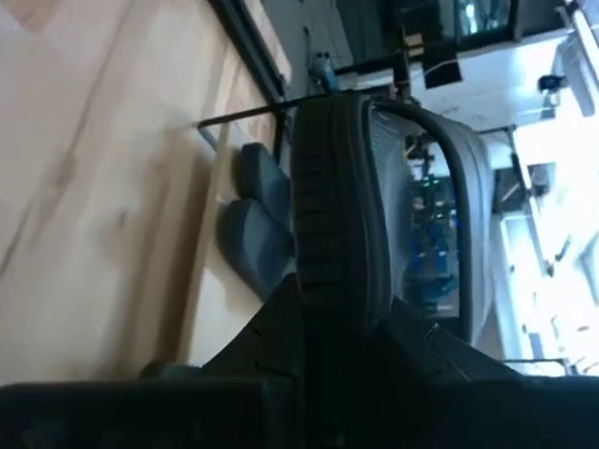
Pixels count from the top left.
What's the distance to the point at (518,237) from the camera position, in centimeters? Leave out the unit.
424.0
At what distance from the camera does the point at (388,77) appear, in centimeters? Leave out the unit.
428.1
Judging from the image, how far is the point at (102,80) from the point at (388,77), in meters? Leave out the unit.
4.315
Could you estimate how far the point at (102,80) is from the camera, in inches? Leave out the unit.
14.3
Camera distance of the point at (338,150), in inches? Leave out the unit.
3.5
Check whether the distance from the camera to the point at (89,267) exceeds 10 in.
Yep
